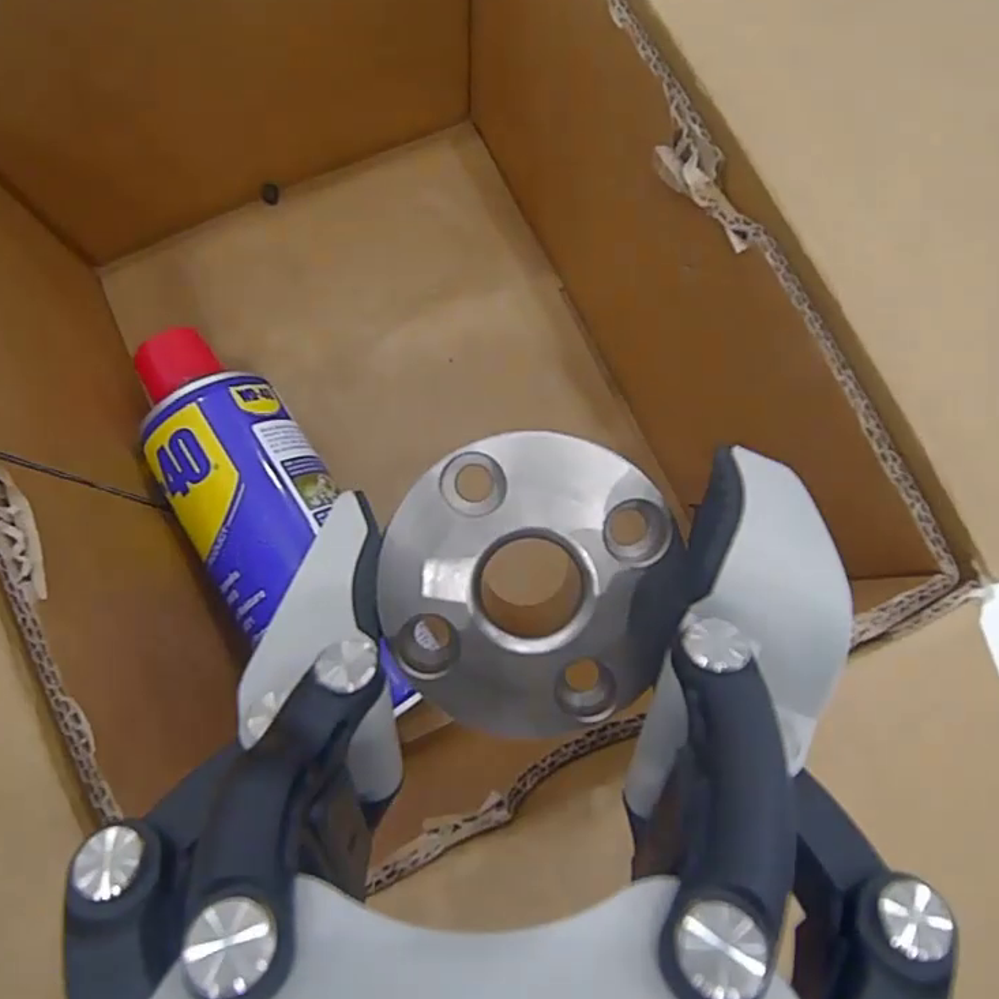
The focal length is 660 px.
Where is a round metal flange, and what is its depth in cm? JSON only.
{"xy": [560, 673], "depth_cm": 10.9}
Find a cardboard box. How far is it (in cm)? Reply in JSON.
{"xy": [669, 134], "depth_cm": 20.3}
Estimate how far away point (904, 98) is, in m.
0.187
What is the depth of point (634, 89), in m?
0.209
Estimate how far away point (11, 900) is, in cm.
14.7
